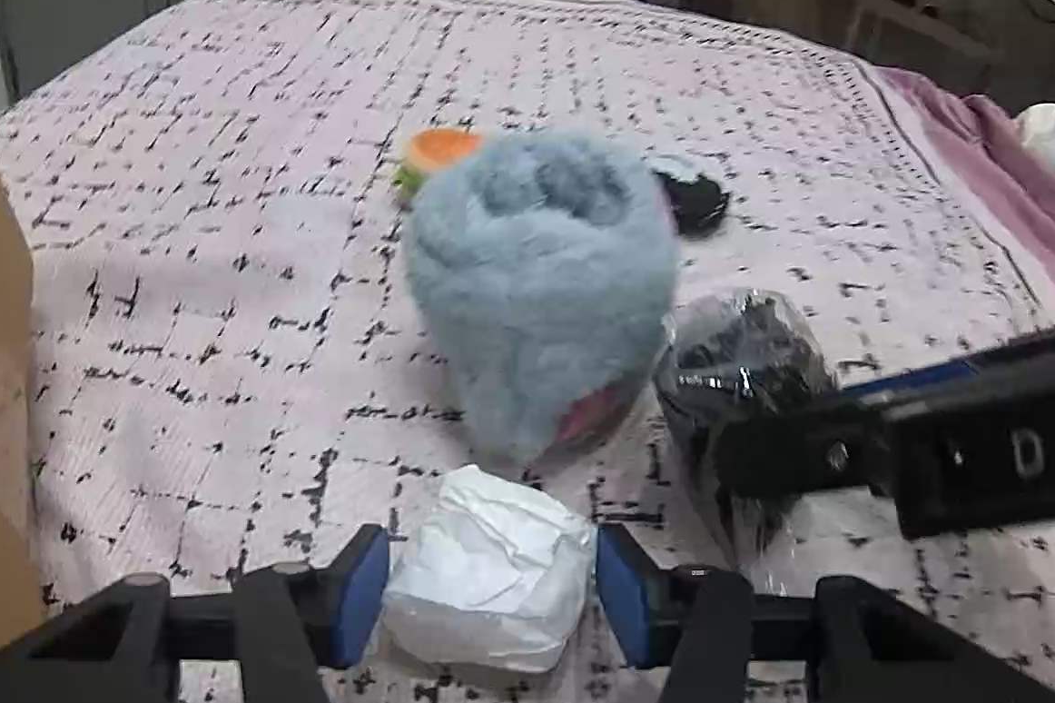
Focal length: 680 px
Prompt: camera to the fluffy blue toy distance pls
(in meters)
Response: 0.172 m.

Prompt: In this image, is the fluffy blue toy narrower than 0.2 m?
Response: Yes.

